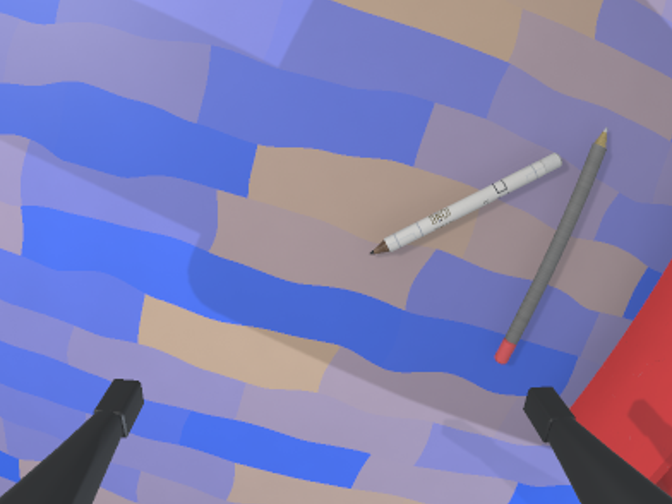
Q1. How far past the fingertips, in the pointing direction, is the pen near (x=554, y=249)?
[1] 3.1 cm
[2] 10.5 cm
[3] 1.7 cm
[4] 5.7 cm
A1. [2]

Q2. Give the straight-line distance between the pen near (x=468, y=204) and the tool tip.
[1] 5.9 cm
[2] 12.8 cm
[3] 8.7 cm
[4] 4.0 cm
A2. [2]

Q3. wrist cam says up or down from the gripper axis for the pen near (x=554, y=249)?
[1] up
[2] down
A3. [1]

